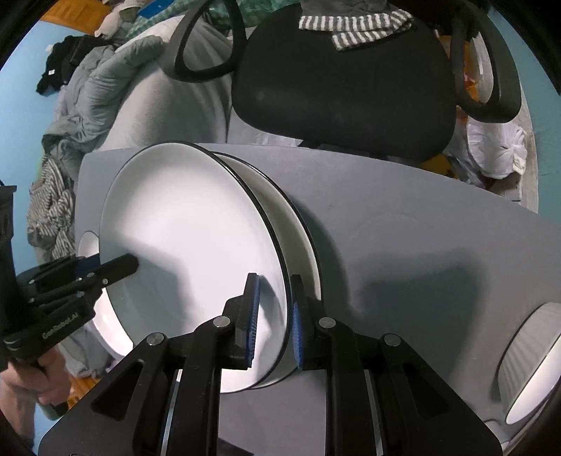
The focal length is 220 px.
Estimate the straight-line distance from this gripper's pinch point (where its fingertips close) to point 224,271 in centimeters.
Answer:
3.3

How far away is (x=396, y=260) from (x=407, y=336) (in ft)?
0.183

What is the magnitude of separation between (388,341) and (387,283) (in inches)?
2.36

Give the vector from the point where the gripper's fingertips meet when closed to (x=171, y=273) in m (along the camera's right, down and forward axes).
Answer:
(-0.079, -0.002, 0.022)

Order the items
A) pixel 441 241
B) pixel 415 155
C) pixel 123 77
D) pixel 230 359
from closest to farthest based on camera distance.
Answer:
pixel 230 359 → pixel 441 241 → pixel 415 155 → pixel 123 77

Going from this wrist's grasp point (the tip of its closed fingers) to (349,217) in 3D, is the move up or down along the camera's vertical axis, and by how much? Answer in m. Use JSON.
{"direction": "up", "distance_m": 0.043}

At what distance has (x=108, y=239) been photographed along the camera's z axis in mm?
139

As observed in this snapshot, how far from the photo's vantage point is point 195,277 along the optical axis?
14.4cm

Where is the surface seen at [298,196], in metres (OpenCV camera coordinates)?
(0.017, -0.020, 0.132)

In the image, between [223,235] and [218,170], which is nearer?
[218,170]

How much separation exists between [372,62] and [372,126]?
0.455 feet

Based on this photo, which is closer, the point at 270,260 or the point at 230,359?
the point at 230,359

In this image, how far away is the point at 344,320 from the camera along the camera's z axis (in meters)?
0.127

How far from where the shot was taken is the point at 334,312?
0.129 meters

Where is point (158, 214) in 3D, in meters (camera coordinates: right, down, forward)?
(-0.083, -0.010, 0.143)

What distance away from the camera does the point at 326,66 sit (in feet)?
1.008

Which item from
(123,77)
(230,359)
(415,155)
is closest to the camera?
(230,359)

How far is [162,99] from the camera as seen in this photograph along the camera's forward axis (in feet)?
1.894

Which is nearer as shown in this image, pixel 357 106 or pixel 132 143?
pixel 357 106

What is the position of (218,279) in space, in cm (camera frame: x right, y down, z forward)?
(-3.5, 3.4, 13.6)

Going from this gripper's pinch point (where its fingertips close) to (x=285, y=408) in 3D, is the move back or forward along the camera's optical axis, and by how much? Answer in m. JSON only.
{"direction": "forward", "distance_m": 0.020}

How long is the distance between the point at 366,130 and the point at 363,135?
0.036ft

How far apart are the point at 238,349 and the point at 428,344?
13.3cm

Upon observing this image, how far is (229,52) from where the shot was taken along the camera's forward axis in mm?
736

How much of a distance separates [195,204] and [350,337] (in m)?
0.113

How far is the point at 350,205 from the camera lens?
0.121 m

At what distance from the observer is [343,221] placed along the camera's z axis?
12.3cm
